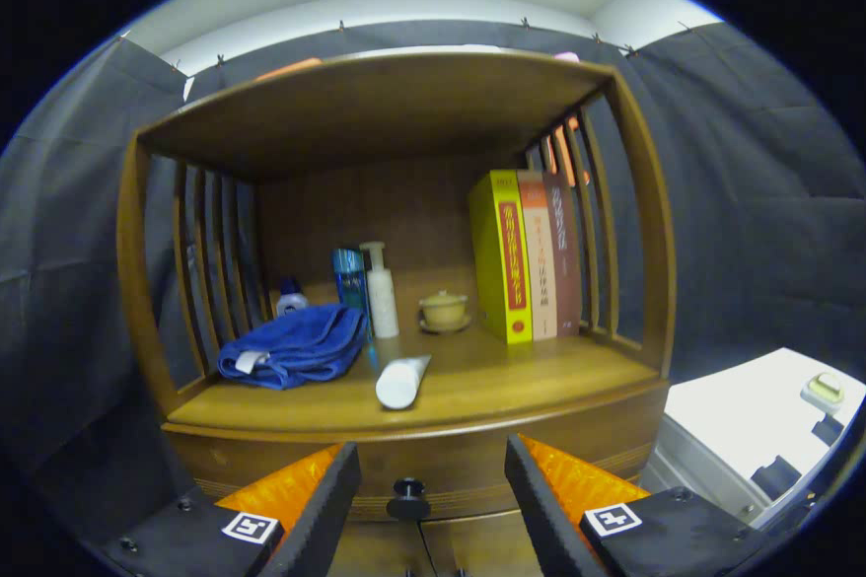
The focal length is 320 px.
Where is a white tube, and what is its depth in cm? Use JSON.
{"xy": [400, 381], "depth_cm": 28.8}
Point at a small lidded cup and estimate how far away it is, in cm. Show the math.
Pixel: (444, 310)
Edges: (419, 317), (468, 307)
Size in pixels = √((468 - 419)² + (317 - 307)²) = 50 px
Real size ≈ 8.6 cm
Distance = focal length × real size / size in pixels = 320 × 8.6 / 50 = 55.0 cm
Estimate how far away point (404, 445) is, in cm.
25.3
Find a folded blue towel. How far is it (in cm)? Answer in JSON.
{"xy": [296, 345], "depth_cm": 37.2}
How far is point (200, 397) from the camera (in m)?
0.327
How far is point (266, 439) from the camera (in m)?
0.252
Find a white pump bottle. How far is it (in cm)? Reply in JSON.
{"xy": [380, 291], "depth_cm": 55.7}
